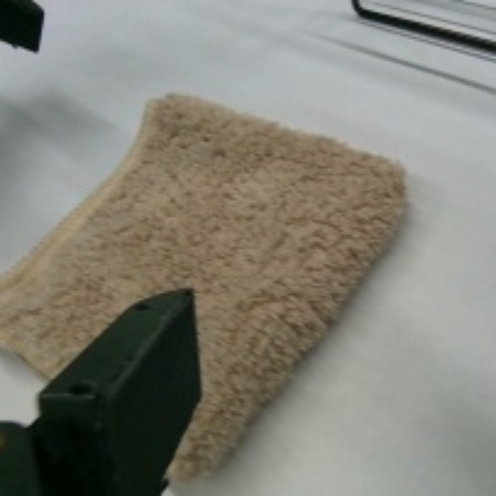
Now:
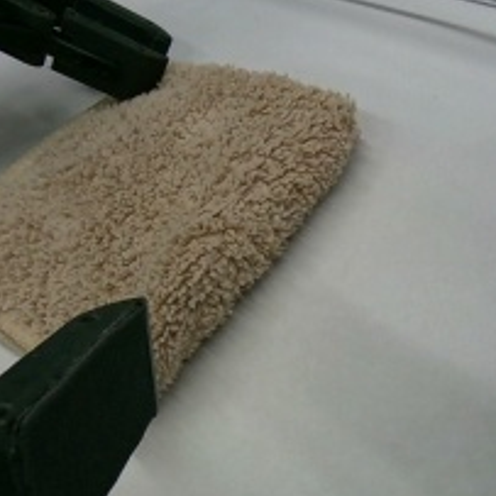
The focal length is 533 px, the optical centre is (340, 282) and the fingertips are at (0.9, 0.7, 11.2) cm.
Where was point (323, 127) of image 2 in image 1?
[375, 193]
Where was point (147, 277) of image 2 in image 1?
[213, 343]
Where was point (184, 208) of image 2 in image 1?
[242, 272]
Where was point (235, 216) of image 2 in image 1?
[296, 282]
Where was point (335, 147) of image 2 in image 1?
[388, 213]
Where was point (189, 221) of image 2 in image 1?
[250, 286]
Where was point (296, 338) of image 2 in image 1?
[353, 402]
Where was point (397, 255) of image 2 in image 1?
[450, 322]
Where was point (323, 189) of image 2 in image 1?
[377, 253]
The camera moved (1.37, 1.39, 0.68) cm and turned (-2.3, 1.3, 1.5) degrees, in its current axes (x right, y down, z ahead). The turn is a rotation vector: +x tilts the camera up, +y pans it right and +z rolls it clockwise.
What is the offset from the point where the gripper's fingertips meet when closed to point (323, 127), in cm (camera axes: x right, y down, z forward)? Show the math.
In image 1: (375, 193)
Lens distortion: small
Corrected for the turn = (375, 193) rotated by (2.3, -1.3, -1.5) degrees = (360, 170)
Disparity in y = 170 - 127 = 43 px
Pixels from centre = 170 - 282 = -112 px
Depth = (focal length * move down - pixels from centre * move ahead) / disparity = (533 * 1.39 - (-112) * 0.68) / 43 = (740.87 - (-76.16)) / 43 = 817.03 / 43 = 19.0 cm
Right of the camera = (x - centre x) * depth / focal length = (323 - 340) * 19.0 / 533 = -0.6 cm
Down from the camera = (y - centre y) * depth / focal length = (127 - 282) * 19.0 / 533 = -5.5 cm
From the fingertips = (right, down, depth) - fingertips = (-0.6, -5.5, 19.0) - (0.9, 0.7, 11.2) = (-1.5, -6.2, 7.8) cm
Would closing now pinch that exact spot? no
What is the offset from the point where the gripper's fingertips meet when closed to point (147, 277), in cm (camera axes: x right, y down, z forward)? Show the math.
In image 1: (213, 343)
Lens distortion: small
Corrected for the turn = (213, 343) rotated by (2.3, -1.3, -1.5) degrees = (202, 325)
Disparity in x = 202 - 147 = 55 px
Pixels from centre = 202 - 340 = -138 px
Depth = (focal length * move right - pixels from centre * move ahead) / disparity = (533 * 1.37 - (-138) * 0.68) / 55 = (730.21 - (-93.84)) / 55 = 824.05 / 55 = 15.0 cm
Right of the camera = (x - centre x) * depth / focal length = (147 - 340) * 15.0 / 533 = -5.4 cm
Down from the camera = (y - centre y) * depth / focal length = (277 - 282) * 15.0 / 533 = -0.1 cm
From the fingertips = (right, down, depth) - fingertips = (-5.4, -0.1, 15.0) - (0.9, 0.7, 11.2) = (-6.3, -0.8, 3.8) cm
Would closing now pinch that exact spot? no
